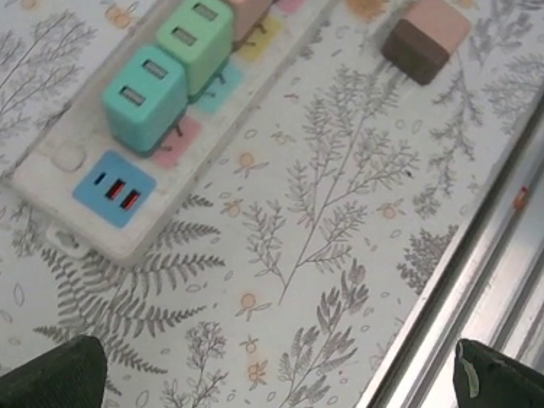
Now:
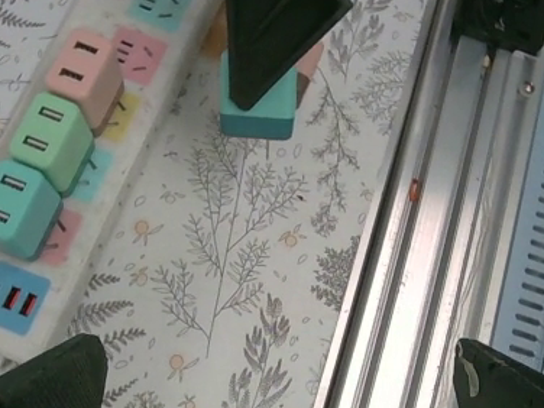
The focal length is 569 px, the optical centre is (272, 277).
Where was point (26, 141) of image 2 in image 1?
[175, 32]
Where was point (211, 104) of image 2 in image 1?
[343, 58]
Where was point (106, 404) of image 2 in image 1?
[168, 322]
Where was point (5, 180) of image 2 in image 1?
[146, 64]
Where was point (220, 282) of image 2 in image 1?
[310, 235]
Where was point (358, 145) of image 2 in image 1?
[477, 137]
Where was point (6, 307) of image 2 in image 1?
[108, 197]
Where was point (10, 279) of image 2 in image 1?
[118, 171]
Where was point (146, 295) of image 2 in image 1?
[235, 228]
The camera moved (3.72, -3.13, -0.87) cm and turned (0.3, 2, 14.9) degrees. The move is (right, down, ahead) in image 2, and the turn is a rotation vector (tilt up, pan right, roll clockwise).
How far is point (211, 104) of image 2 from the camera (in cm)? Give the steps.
Same point in image 1: (343, 58)
Lens distortion: small
Without the rotation = (343, 58) rotated by (-0.3, -2, -14.9) degrees = (265, 54)
Disparity in x = 265 − 211 = 54 px
Pixels from centre = 265 − 272 = -7 px
Depth = (focal length × move right − pixels from centre × move ahead) ÷ disparity = (569 × 3.72 − (-7) × (-0.87)) ÷ 54 = (2116.68 − 6.09) ÷ 54 = 2110.59 ÷ 54 = 39.1 cm
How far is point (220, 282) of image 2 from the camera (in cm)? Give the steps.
Same point in image 1: (310, 235)
Lens distortion: small
Without the rotation = (310, 235) rotated by (-0.3, -2, -14.9) degrees = (279, 232)
Disparity in x = 279 − 220 = 59 px
Pixels from centre = 279 − 272 = 7 px
Depth = (focal length × move right − pixels from centre × move ahead) ÷ disparity = (569 × 3.72 − 7 × (-0.87)) ÷ 59 = (2116.68 − (-6.09)) ÷ 59 = 2122.77 ÷ 59 = 36.0 cm
